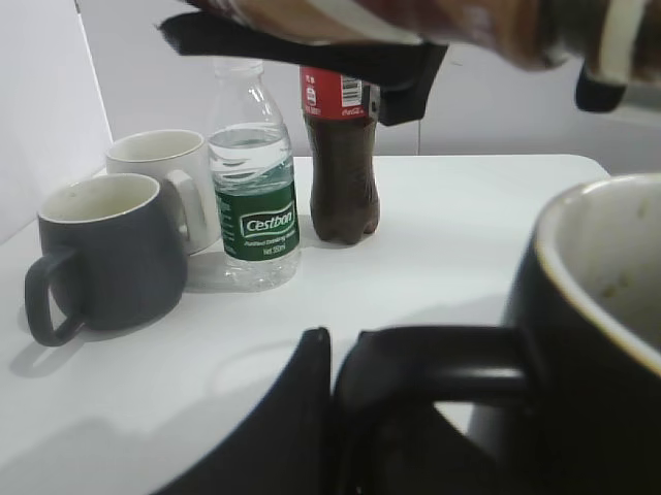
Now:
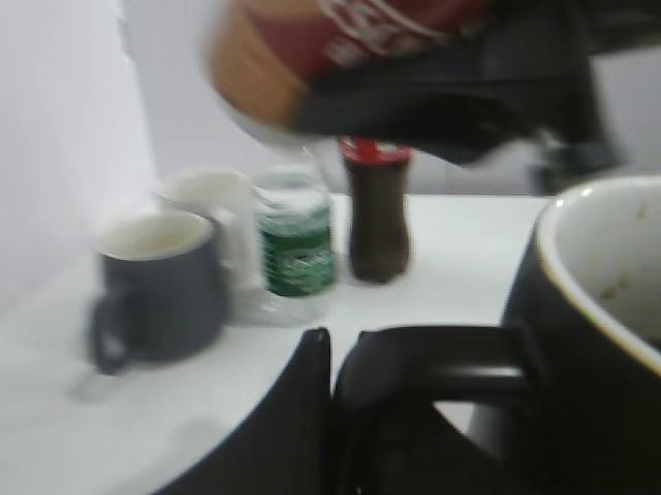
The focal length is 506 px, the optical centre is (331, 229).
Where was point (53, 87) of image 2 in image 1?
out of view
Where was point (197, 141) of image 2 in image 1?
[153, 100]
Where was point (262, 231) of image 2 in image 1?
[220, 192]
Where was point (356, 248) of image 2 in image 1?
[321, 207]
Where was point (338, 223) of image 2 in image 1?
[301, 183]
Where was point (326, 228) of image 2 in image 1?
[289, 188]
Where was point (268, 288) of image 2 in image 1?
[226, 251]
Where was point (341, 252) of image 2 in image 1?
[305, 213]
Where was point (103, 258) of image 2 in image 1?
[42, 222]
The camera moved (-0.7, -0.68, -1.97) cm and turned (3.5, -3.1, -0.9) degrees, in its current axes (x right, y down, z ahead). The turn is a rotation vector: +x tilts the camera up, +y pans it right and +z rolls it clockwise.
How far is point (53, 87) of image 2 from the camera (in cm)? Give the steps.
In image 1: out of view, so can't triangulate
Depth ≈ 49.2 cm
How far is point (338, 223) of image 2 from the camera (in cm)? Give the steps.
In image 1: (301, 183)
Lens distortion: small
With the camera's turn undone = (301, 183) rotated by (-3.5, 3.1, 0.9) degrees = (329, 214)
Shift in x = 329 − 338 = -9 px, too small to triangulate
Depth ≈ 56.6 cm
